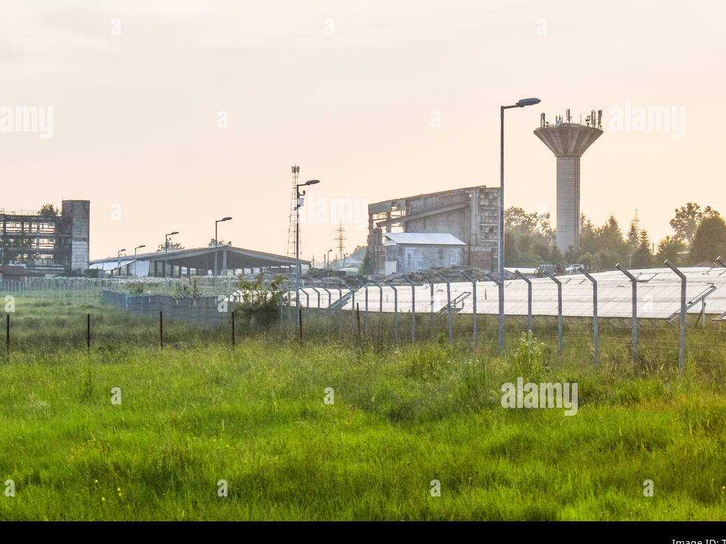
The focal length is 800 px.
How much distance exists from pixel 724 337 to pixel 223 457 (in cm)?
1490

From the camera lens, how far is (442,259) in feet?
250

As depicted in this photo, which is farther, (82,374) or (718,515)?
(82,374)

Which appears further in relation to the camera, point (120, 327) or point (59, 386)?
point (120, 327)

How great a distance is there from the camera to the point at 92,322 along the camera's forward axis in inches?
1523

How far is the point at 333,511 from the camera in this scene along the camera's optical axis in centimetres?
833

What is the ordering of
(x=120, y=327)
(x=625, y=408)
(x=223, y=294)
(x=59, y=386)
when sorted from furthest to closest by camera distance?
(x=223, y=294) → (x=120, y=327) → (x=59, y=386) → (x=625, y=408)

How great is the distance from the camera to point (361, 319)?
33361 millimetres

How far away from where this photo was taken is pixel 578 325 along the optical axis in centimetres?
2696

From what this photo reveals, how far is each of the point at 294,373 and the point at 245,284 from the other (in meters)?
17.0

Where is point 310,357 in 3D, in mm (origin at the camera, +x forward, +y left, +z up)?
(19935, 1318, -2128)

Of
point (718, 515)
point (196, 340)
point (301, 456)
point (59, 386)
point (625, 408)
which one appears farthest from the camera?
point (196, 340)

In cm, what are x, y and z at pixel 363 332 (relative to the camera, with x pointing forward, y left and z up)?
(2632, 1, -199)

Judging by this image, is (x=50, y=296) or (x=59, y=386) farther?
(x=50, y=296)

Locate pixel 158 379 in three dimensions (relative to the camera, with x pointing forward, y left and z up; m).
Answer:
(16.95, 4.38, -2.30)

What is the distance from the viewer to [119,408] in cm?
1399

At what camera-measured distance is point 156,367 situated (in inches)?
759

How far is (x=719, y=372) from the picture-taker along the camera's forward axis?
16.9 meters

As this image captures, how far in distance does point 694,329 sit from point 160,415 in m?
14.9

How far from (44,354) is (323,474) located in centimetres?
1576

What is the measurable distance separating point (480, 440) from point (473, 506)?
288 cm

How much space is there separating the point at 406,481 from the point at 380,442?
1.93 meters

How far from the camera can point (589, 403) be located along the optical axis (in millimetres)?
13276
